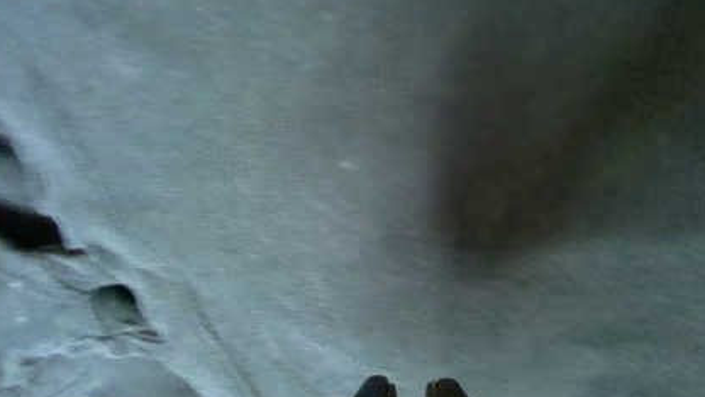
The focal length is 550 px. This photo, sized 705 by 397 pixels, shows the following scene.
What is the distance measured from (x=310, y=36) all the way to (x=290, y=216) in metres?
0.044

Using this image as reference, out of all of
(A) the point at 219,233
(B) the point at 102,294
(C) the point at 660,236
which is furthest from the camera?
(B) the point at 102,294

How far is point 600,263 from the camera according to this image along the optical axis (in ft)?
0.374

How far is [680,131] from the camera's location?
0.310 feet

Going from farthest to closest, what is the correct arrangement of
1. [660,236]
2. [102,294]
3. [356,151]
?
[102,294]
[356,151]
[660,236]

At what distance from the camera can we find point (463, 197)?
0.399 ft

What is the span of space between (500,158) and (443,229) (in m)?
0.024

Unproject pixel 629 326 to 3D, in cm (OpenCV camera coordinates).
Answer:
(6.4, 2.9, 12.0)

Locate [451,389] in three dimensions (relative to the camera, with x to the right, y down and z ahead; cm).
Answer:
(1.5, 3.0, 8.4)

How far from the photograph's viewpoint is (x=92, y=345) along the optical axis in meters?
0.199

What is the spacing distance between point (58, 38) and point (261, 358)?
100mm

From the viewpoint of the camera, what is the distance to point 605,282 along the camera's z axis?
4.56 inches

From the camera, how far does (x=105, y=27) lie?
13.0 centimetres

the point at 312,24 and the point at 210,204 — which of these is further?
the point at 210,204

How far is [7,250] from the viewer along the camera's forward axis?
0.180 metres

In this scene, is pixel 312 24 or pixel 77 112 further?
pixel 77 112

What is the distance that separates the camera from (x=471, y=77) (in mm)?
106

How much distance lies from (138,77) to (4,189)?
8.5 cm

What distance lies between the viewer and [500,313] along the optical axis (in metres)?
0.133

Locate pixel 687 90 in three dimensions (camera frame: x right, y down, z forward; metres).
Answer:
(0.059, -0.019, 0.091)

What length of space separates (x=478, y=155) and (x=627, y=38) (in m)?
0.037

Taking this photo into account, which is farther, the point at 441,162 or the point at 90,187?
the point at 90,187
